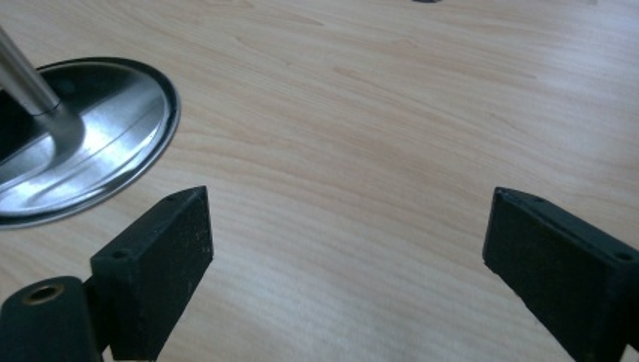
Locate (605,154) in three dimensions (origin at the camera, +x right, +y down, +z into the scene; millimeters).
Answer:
(180, -16, 204)

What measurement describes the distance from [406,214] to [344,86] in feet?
0.359

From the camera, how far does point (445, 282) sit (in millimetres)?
156

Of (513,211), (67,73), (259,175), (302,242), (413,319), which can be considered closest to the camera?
(513,211)

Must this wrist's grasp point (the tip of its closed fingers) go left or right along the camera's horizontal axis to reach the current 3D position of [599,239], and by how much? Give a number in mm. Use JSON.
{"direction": "right", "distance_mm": 49}

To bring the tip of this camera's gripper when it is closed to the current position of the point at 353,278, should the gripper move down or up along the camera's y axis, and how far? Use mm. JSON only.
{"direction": "down", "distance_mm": 40}

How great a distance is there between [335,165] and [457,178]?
0.236 ft

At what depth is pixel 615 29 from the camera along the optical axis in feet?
0.947

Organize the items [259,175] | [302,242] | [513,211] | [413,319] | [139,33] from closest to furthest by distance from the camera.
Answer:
[513,211] → [413,319] → [302,242] → [259,175] → [139,33]

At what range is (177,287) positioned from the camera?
7.6cm

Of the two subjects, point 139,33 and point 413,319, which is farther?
point 139,33

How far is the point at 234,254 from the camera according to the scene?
0.537 ft

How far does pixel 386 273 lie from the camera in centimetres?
15.8

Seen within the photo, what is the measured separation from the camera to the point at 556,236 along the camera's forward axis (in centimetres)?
7.1

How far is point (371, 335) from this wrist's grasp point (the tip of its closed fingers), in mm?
70

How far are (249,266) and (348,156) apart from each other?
0.286 ft

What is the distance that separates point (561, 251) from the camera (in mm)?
70

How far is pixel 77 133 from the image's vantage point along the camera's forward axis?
0.643 ft

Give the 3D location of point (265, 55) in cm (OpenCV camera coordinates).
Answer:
(-4.2, -10.0, 26.0)

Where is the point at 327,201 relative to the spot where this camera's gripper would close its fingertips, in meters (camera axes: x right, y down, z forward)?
(-0.004, 0.005, 0.070)

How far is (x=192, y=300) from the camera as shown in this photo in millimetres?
150

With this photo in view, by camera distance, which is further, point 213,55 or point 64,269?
point 213,55

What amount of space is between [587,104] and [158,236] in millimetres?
284

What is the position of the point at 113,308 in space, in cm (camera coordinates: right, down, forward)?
(-3.9, 2.4, 6.1)

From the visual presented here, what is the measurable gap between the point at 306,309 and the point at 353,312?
0.070 ft

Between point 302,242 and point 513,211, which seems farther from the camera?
point 302,242

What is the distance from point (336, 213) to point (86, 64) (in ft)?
0.709
